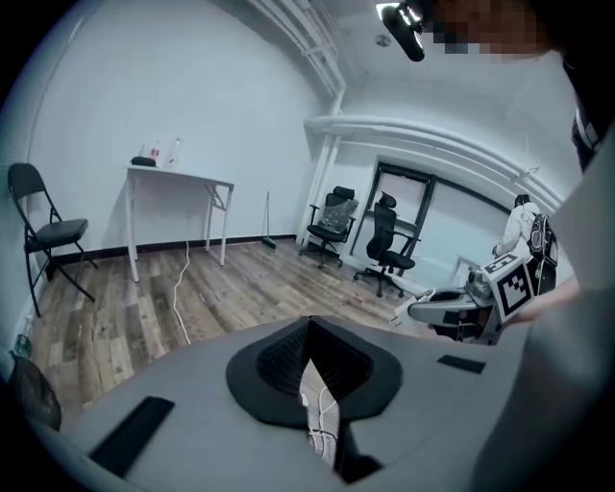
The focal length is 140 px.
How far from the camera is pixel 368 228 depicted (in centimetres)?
245.9

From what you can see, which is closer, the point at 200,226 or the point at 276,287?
the point at 276,287

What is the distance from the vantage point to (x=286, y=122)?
170.6 centimetres

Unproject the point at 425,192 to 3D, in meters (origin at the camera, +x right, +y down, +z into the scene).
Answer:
(1.875, -0.844, 1.895)

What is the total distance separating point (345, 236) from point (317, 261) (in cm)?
54.4

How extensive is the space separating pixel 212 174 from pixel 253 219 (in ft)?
2.687

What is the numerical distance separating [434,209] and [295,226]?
8.273ft

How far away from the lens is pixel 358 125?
1.644m

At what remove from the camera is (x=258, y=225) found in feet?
6.808

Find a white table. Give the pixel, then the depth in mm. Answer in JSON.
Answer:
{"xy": [182, 178], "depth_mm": 721}

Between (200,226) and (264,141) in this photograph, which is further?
(264,141)

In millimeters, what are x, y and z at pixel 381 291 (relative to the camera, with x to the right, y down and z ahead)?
(847, 547, 1555)

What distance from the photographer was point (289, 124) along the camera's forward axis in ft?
5.779

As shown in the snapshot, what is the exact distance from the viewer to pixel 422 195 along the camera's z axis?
76.59 inches

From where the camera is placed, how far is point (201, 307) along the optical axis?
0.750 meters

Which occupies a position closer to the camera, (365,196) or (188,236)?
(188,236)

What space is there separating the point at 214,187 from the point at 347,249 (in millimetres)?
2149

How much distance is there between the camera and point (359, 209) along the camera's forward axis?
224.0cm
